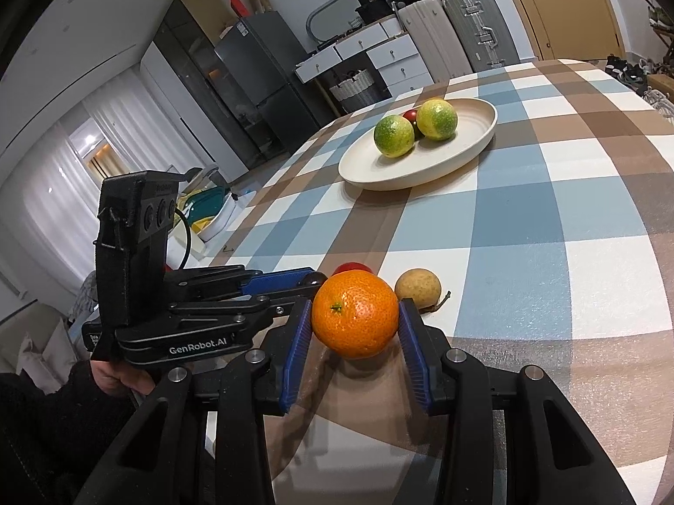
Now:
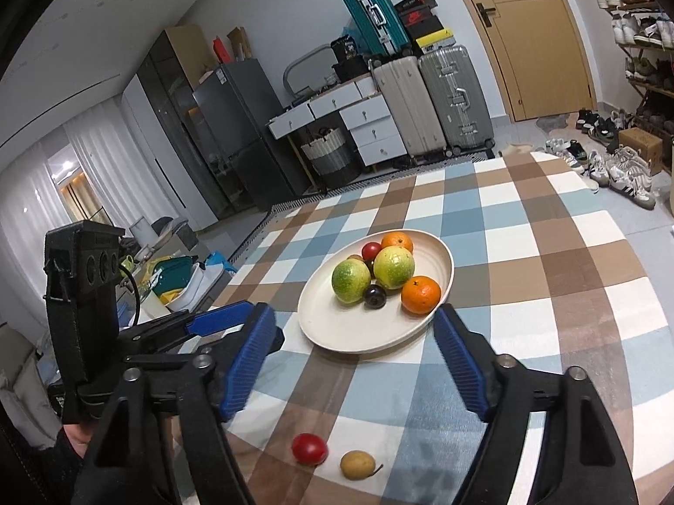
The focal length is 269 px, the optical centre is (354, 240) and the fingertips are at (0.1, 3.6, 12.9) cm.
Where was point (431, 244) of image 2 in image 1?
[472, 106]
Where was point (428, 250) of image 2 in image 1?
[469, 113]
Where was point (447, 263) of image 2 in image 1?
[490, 116]
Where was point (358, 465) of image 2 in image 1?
[417, 282]
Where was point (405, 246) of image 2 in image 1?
[445, 102]
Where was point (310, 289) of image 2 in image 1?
[352, 153]
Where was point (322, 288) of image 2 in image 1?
[365, 153]
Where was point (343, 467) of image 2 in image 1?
[398, 290]
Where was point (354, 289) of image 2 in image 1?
[398, 137]
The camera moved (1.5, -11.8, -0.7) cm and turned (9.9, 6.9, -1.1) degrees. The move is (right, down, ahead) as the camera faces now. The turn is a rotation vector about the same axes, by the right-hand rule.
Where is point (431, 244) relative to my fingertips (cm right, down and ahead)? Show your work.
Same point in image 1: (472, 106)
Lens distortion: too large to triangulate
Depth by eye ≈ 32.9 cm
Right of the camera ≈ 9.8 cm
Down from the camera ≈ 0.4 cm
Offset = (right, down, depth) - fingertips = (9.8, 0.4, 32.9) - (0.1, 3.6, 12.9) = (9.7, -3.2, 20.0) cm
Between the fingers? no
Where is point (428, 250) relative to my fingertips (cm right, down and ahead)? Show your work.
Same point in image 1: (469, 113)
Lens distortion: too large to triangulate
Depth by eye ≈ 33.6 cm
Right of the camera ≈ 9.5 cm
Down from the camera ≈ 1.2 cm
Offset = (right, down, depth) - fingertips = (9.5, 1.2, 33.6) - (0.1, 3.6, 12.9) = (9.4, -2.4, 20.7) cm
Between the fingers? no
